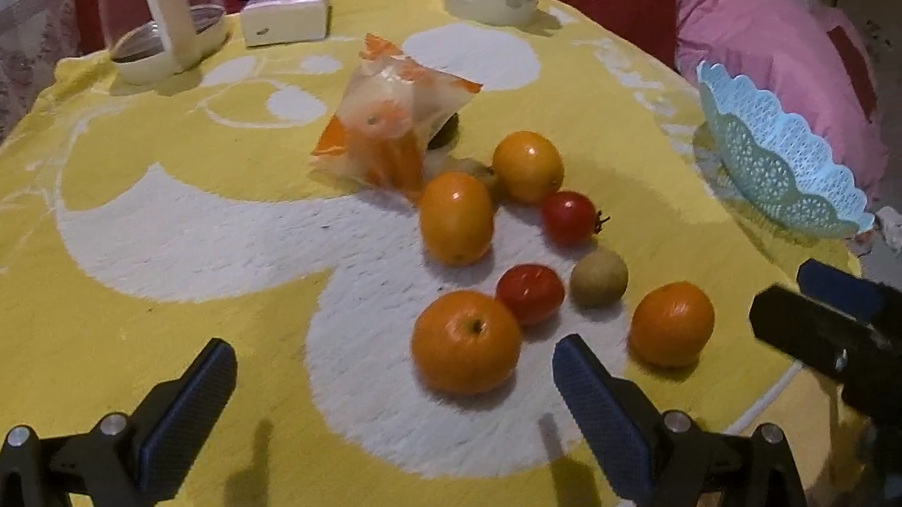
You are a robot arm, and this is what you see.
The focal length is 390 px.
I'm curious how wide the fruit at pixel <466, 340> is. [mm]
Approx. 39mm

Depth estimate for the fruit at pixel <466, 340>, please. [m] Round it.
Approx. 0.13m

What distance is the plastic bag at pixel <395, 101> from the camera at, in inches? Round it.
Approx. 8in

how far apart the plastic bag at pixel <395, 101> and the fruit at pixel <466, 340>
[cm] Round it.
Approx. 13cm

